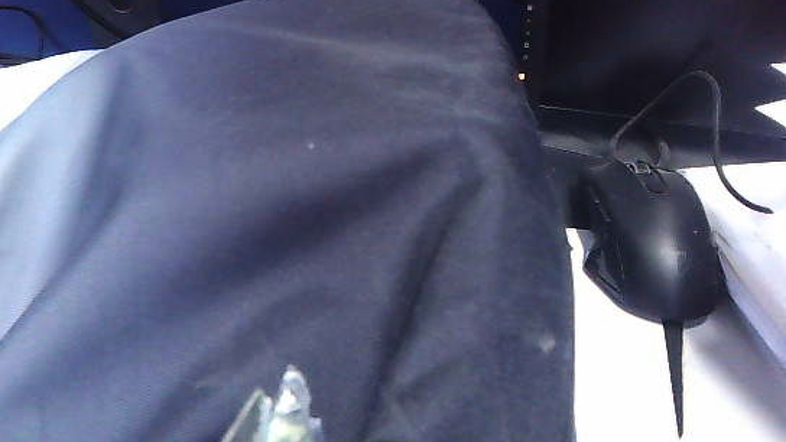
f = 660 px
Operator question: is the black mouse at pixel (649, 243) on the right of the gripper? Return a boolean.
True
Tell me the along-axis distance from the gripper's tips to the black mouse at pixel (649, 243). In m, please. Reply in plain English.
Approx. 0.234 metres.
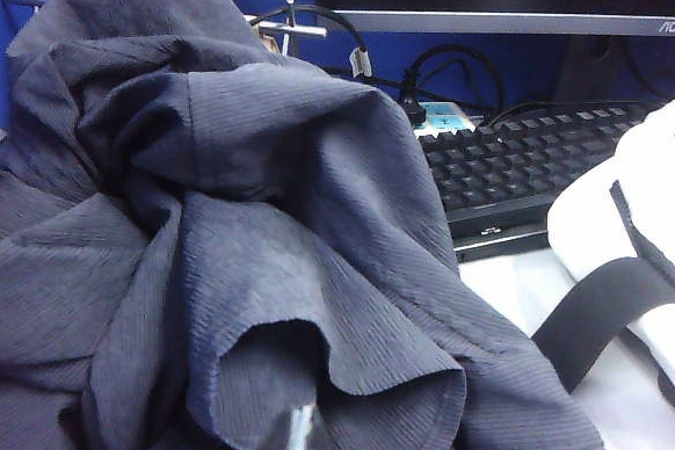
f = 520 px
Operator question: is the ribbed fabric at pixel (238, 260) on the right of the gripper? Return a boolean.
False
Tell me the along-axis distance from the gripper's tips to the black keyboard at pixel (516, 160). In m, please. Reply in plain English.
Approx. 0.326 metres.
